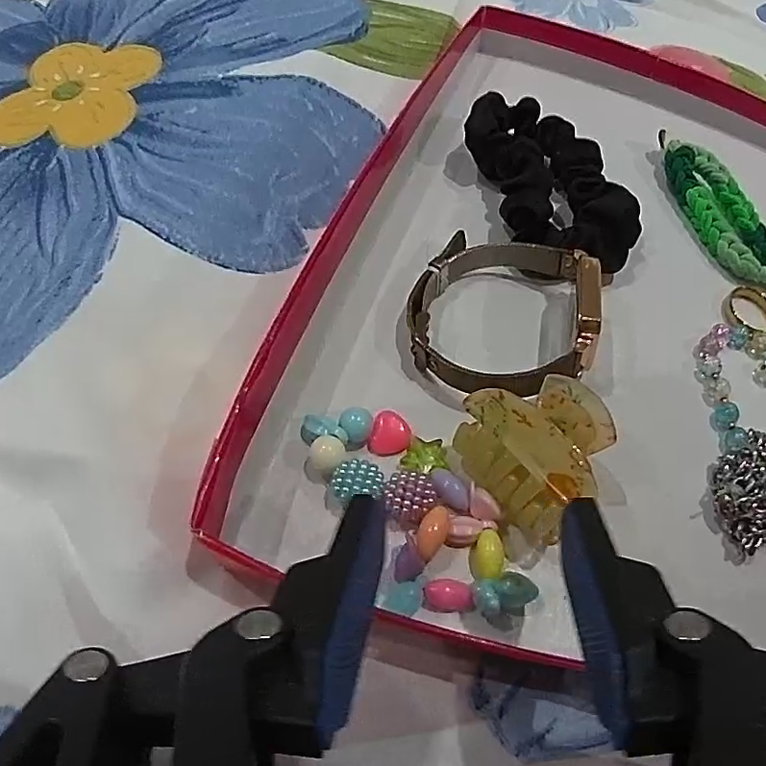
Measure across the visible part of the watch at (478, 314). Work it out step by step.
True size: about 5.9 cm
Opposite edges: (408, 303), (600, 333)
Size in the image = sqrt((600 - 408)^2 + (333 - 303)^2) = 194 px
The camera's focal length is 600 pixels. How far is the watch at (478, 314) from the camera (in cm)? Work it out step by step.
Distance = focal length * true size / size in the image = 600 * 5.9 / 194 = 18.2 cm
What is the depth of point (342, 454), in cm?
15.2
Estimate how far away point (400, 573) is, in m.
0.138
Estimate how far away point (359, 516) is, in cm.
11.1
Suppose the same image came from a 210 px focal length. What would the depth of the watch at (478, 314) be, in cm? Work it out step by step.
Distance = focal length * true size / size in the image = 210 * 5.9 / 194 = 6.4 cm
